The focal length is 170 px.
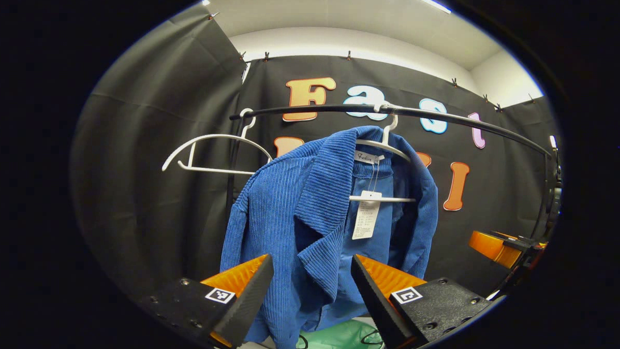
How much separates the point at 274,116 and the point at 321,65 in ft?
1.557

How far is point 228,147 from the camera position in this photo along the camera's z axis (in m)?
0.865

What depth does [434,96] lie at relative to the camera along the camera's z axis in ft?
2.067

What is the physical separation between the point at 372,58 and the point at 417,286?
1.243m

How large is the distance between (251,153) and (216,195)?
33.0 centimetres

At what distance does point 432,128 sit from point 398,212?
665 mm

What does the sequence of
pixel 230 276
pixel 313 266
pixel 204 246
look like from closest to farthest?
1. pixel 230 276
2. pixel 313 266
3. pixel 204 246

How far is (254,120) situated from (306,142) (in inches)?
14.78

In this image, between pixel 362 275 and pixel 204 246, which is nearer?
pixel 362 275

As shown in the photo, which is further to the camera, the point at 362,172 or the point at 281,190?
the point at 362,172

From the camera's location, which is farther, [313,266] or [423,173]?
[423,173]

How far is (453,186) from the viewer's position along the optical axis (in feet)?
1.920

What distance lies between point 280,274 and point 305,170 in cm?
15.1

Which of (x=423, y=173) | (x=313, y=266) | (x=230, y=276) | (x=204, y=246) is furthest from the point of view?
(x=204, y=246)

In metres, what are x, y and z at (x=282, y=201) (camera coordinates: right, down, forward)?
(-0.031, 0.035, 0.181)

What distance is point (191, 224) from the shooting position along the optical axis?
59.4 cm

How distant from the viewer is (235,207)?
0.185 metres

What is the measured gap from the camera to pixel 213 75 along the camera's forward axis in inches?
24.48

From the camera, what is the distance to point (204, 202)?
695mm

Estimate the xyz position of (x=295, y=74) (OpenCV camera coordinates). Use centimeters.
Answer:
(-9.1, -68.6, 82.5)

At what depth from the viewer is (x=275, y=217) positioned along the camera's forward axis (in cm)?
17.7

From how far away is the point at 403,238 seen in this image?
0.276m

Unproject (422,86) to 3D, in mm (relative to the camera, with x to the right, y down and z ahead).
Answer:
(633, -579, 654)
